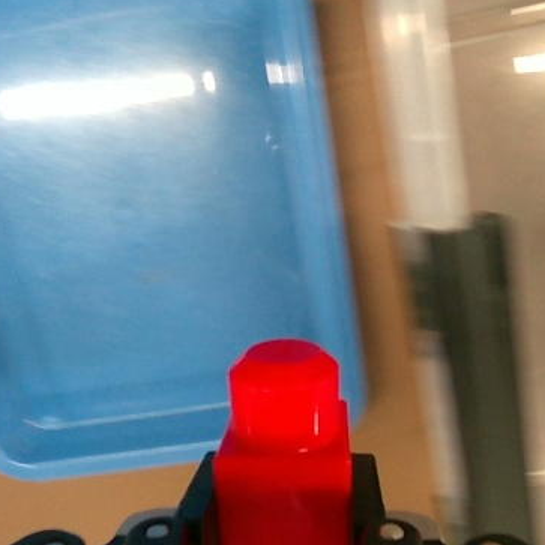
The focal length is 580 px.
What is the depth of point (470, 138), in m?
0.349
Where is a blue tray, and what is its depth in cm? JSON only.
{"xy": [84, 110], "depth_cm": 34.4}
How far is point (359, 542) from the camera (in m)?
0.117
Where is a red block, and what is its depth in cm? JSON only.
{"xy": [281, 463], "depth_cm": 13.2}
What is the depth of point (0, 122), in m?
0.344
